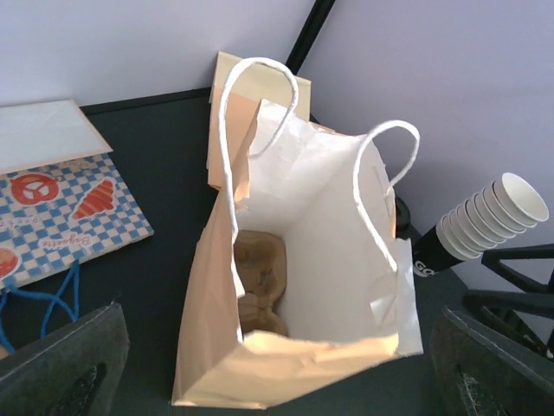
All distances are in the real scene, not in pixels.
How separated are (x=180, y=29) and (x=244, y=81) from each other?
151 mm

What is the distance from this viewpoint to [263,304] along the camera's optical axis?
1.402 ft

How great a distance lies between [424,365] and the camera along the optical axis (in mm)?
536

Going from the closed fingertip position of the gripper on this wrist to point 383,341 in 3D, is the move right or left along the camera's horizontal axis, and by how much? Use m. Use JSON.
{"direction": "right", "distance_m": 0.063}

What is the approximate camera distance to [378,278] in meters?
0.277

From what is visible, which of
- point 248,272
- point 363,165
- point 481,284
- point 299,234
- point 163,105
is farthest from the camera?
point 481,284

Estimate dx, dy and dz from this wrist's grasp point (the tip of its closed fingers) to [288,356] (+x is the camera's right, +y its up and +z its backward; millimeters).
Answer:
(5, -52, -101)

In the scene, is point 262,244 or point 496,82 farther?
point 496,82

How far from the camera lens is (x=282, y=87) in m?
0.716

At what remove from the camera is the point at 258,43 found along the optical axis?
72.8cm

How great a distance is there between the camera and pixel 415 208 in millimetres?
773

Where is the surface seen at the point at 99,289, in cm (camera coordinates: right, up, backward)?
(-21.7, -9.6, -40.9)

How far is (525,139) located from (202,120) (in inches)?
22.99

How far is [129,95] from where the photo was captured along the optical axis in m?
0.619

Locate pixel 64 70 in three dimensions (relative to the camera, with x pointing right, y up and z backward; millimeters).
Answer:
(-321, 209, -502)

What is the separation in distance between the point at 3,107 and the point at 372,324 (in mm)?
567

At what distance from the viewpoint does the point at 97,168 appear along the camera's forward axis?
0.487 meters

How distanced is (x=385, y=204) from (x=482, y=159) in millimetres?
468

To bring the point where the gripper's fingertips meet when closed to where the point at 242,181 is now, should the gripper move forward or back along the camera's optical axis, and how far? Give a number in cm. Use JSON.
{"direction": "forward", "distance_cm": 14.8}

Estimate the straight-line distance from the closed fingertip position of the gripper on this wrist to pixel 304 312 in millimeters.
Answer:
302

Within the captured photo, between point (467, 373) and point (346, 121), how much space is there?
79.0 centimetres

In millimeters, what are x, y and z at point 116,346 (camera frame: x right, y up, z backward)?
(-43, -36, -90)

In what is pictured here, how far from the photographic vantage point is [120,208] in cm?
46.7

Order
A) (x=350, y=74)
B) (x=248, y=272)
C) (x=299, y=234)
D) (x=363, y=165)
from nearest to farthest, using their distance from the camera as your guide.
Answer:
(x=363, y=165) < (x=299, y=234) < (x=248, y=272) < (x=350, y=74)

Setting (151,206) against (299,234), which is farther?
(151,206)

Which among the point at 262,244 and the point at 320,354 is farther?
the point at 262,244

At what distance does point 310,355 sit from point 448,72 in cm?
62.9
